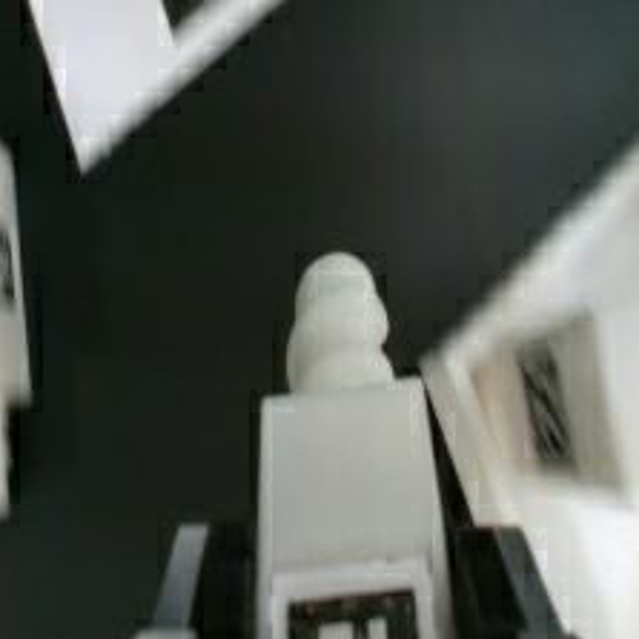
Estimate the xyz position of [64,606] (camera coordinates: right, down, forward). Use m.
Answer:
(-0.103, 0.065, 0.185)

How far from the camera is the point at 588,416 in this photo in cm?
12.3

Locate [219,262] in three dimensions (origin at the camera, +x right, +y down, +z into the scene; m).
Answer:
(-0.044, -0.014, 0.200)

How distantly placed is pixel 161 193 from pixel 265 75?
5.5cm

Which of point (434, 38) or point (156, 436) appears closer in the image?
point (156, 436)

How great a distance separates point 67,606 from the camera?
7.29 inches

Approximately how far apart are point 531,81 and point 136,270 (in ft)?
0.62

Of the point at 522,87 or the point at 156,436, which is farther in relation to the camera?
the point at 522,87

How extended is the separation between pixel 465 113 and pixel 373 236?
5.5 cm

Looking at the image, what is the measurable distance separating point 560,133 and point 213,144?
0.528 feet

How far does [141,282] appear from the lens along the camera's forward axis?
198 mm

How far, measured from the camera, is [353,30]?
213 millimetres

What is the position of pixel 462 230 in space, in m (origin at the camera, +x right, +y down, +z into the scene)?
(0.065, -0.023, 0.206)

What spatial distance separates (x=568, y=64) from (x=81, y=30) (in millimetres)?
227

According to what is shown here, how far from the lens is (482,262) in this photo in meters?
0.20

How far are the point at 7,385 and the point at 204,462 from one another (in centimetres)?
7.8

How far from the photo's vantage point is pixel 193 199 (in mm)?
202

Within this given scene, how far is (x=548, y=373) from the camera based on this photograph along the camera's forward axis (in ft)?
0.44

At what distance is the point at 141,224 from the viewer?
200mm

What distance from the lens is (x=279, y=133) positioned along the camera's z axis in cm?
20.6
